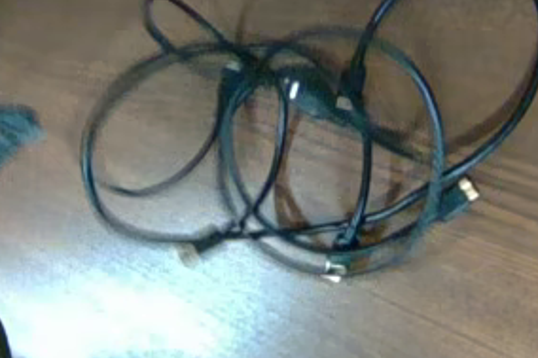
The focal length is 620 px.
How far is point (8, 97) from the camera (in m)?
0.675
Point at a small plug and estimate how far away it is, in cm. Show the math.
Location: (461, 194)
Edge pixels: (438, 215), (473, 184)
Size in pixels = √((473 - 438)² + (215 - 184)²) = 47 px
Physical size ≈ 2.8 cm
Distance = focal length × physical size / size in pixels = 620 × 2.8 / 47 = 36.9 cm
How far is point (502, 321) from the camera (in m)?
0.333
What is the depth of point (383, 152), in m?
0.386
